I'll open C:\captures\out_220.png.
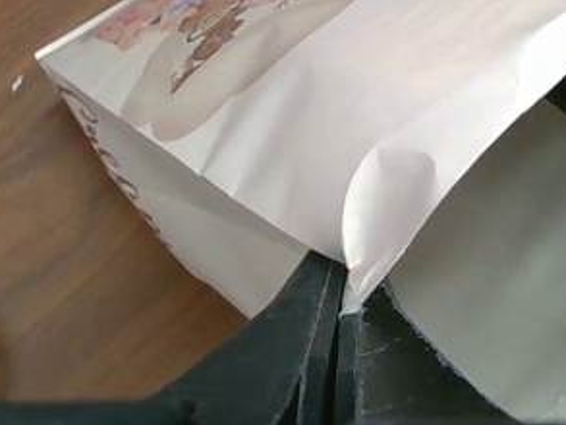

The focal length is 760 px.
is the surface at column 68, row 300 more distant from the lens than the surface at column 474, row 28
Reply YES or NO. YES
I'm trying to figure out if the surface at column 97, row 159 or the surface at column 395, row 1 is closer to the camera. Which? The surface at column 395, row 1
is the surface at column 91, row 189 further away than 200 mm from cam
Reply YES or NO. YES
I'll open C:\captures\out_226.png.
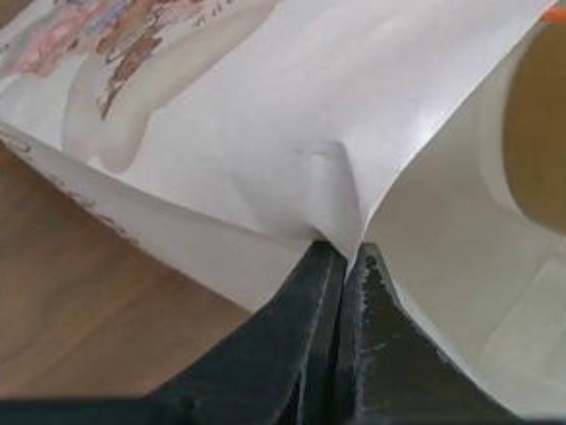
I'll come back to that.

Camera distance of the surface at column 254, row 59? 160 mm
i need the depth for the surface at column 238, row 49 166 mm
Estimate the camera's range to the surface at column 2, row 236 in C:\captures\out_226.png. 387 mm
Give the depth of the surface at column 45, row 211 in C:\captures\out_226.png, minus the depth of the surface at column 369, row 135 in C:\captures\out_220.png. 270 mm
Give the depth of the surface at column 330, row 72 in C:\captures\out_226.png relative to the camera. 145 mm
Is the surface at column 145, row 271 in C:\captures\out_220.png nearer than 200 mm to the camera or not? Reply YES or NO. NO
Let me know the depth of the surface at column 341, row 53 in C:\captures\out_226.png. 148 mm
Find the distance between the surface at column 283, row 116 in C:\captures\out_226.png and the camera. 144 mm
